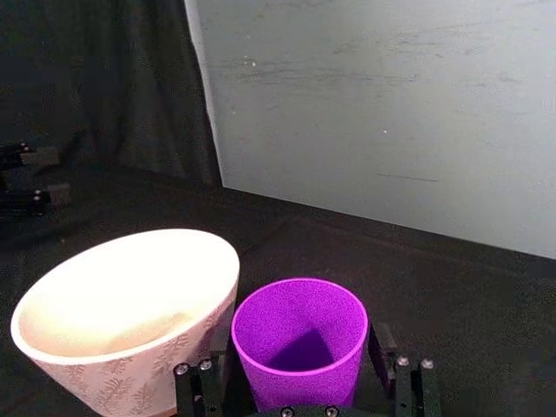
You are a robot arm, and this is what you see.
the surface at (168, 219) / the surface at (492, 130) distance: 0.536m
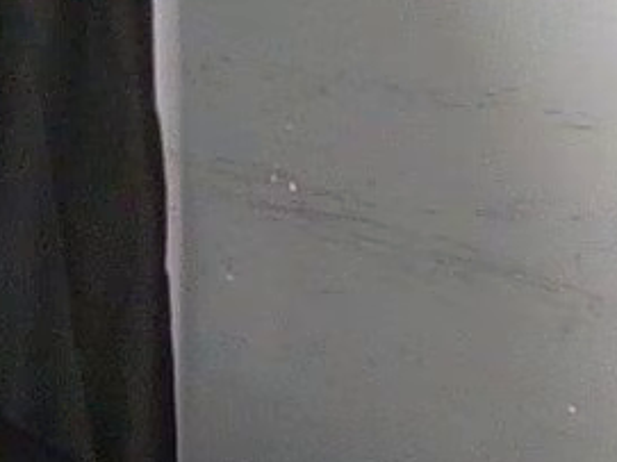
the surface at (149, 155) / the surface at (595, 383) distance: 0.508m
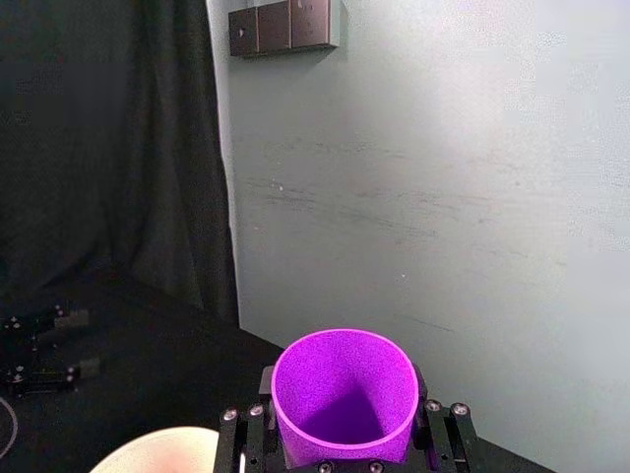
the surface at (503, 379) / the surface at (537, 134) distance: 0.437m
